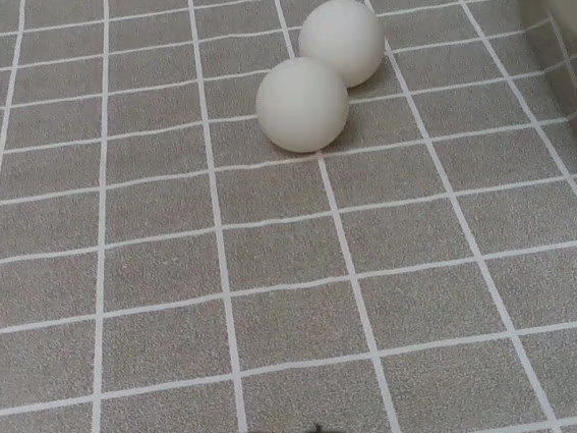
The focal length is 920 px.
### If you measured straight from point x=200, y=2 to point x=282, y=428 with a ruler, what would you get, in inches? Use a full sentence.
A straight line from point x=200, y=2 to point x=282, y=428 would be 11.9 inches long.

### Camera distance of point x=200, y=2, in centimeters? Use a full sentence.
Point x=200, y=2 lies at roughly 52.2 centimeters from the camera.

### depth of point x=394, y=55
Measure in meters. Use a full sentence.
Point x=394, y=55 sits 0.462 meters from the camera.

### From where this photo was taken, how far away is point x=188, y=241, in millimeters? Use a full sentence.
The z-distance from the camera to point x=188, y=241 is 363 millimeters.

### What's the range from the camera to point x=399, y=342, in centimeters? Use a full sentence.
Point x=399, y=342 lies at roughly 31.4 centimeters from the camera.

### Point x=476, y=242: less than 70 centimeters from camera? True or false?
true

